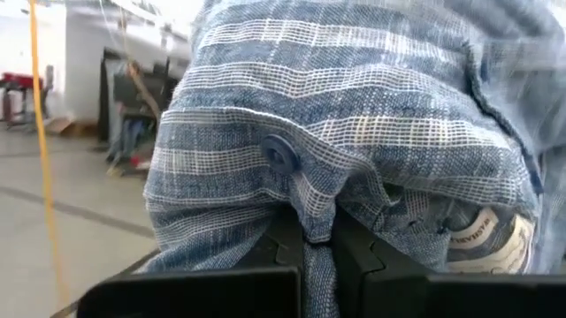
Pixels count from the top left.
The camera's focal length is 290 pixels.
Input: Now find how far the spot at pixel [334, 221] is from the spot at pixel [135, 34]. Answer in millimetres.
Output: About 5462 millimetres, straight-line.
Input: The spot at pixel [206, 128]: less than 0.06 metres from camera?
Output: no
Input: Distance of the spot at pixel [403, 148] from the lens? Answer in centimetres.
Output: Close to 8.0 centimetres.
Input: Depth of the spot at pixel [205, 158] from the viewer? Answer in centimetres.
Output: The spot at pixel [205, 158] sits about 8.9 centimetres away.
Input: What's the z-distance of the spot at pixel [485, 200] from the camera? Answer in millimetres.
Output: About 85 millimetres.
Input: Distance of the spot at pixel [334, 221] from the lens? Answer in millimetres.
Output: The depth is 86 millimetres.
